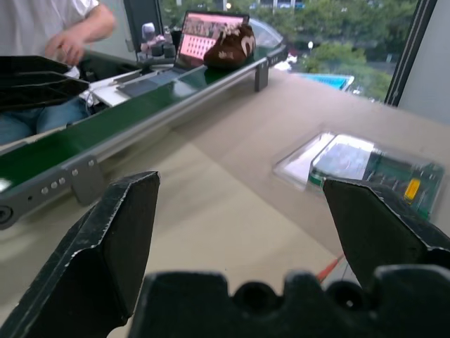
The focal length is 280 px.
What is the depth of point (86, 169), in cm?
35.1
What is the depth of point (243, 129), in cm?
53.3
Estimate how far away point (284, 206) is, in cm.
36.4
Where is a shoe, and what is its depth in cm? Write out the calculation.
Pixel: (235, 46)
Edges: (218, 38), (247, 59)
Apparent size = sqrt((247 - 218)^2 + (59 - 38)^2) = 36 px
Physical size: about 7.3 cm
Distance = focal length * physical size / apparent size = 280 * 7.3 / 36 = 56.8 cm
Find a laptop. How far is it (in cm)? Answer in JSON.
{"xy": [202, 26], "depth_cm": 88.2}
